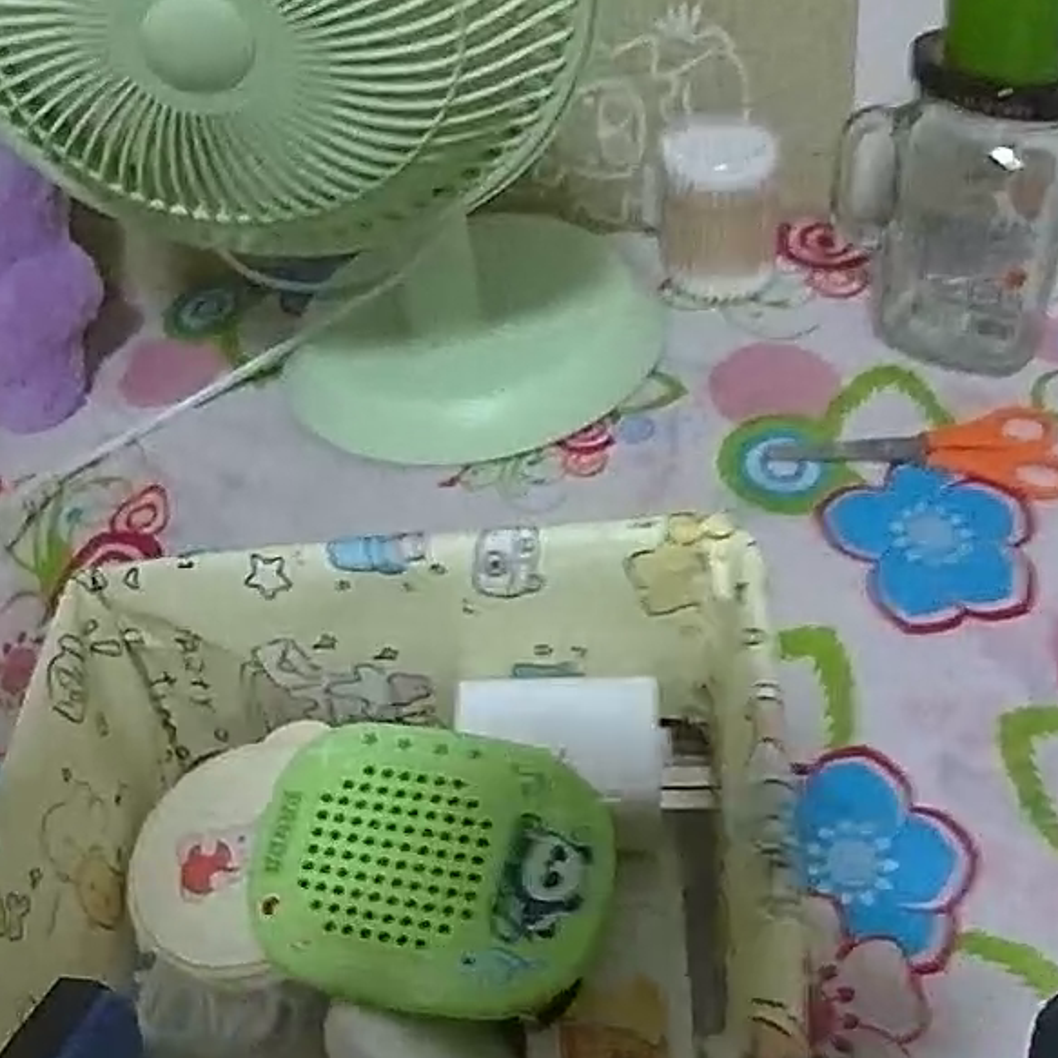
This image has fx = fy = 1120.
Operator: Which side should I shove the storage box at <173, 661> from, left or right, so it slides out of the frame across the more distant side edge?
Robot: left
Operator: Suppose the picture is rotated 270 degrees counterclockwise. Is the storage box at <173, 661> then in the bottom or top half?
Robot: top
